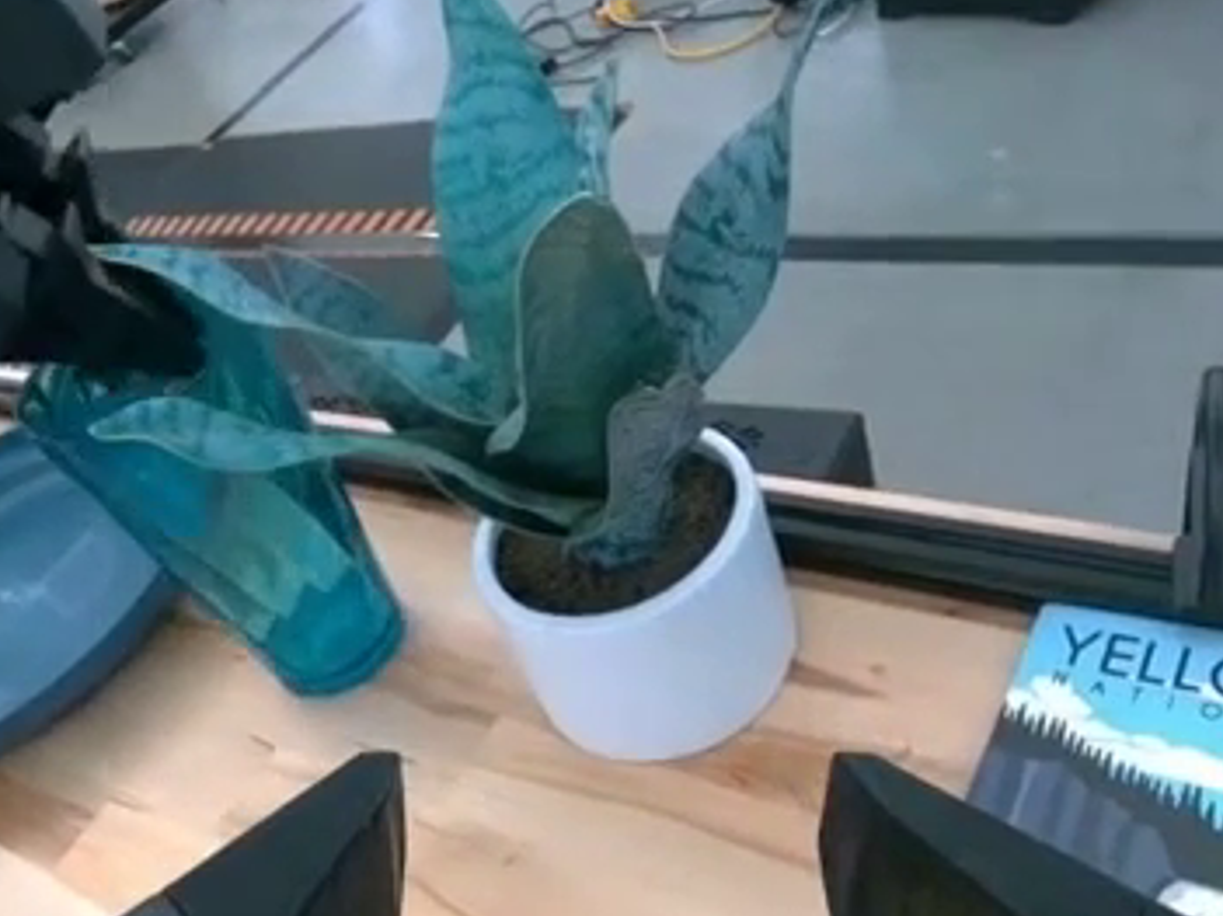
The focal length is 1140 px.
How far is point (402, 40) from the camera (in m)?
3.80
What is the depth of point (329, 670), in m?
0.46
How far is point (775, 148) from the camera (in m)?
0.29
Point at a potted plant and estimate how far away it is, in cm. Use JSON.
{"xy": [632, 565], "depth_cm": 36.3}
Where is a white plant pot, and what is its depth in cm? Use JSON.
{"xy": [656, 677], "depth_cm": 36.6}
